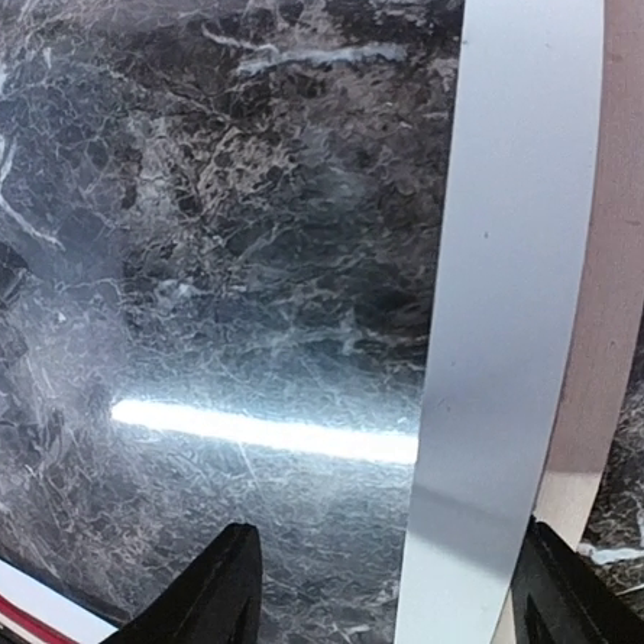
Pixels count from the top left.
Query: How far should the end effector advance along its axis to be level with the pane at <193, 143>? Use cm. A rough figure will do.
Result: 8 centimeters
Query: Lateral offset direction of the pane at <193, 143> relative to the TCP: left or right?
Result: Left
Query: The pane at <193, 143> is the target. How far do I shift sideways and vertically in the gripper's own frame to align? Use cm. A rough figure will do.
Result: Left: 6 centimeters and up: 7 centimeters
